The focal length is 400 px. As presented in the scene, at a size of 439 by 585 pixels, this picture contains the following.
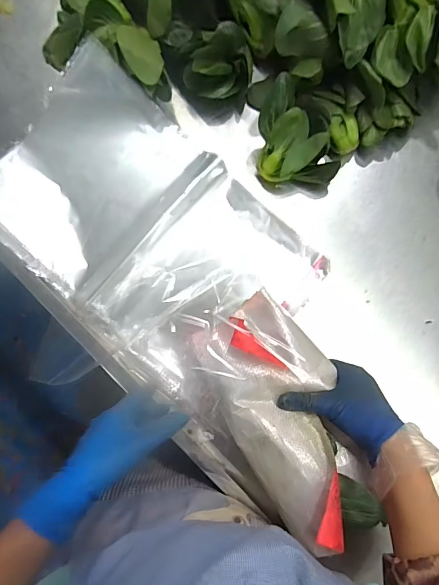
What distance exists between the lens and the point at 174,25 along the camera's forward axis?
0.523 m

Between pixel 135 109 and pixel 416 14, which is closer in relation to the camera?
pixel 416 14

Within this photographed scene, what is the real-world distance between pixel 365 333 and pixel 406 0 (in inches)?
14.05

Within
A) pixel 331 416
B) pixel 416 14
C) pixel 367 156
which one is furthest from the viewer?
pixel 367 156

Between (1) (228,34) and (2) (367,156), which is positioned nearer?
(1) (228,34)

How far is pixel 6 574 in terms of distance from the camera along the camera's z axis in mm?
287

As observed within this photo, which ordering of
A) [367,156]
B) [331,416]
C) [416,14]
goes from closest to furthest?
1. [331,416]
2. [416,14]
3. [367,156]

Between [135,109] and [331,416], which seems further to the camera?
[135,109]

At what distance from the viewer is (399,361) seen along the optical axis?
504mm

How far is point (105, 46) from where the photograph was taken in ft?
1.673

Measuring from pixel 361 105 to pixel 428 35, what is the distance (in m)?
0.086

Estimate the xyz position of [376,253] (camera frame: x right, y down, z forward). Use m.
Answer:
(0.204, -0.043, 0.519)

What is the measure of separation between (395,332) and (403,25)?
0.331m

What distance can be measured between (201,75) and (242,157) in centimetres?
9.6

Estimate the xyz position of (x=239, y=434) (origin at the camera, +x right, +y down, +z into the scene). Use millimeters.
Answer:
(23, 156, 405)

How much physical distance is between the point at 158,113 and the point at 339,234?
10.67 inches

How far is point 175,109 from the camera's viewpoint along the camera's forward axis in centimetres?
55.6

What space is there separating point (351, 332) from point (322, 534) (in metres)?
0.258

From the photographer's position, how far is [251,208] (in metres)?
0.524

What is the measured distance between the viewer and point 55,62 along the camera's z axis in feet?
1.800

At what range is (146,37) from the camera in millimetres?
523

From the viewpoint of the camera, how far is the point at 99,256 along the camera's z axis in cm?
50.9

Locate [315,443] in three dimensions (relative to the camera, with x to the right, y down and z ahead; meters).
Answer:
(0.103, 0.164, 0.393)
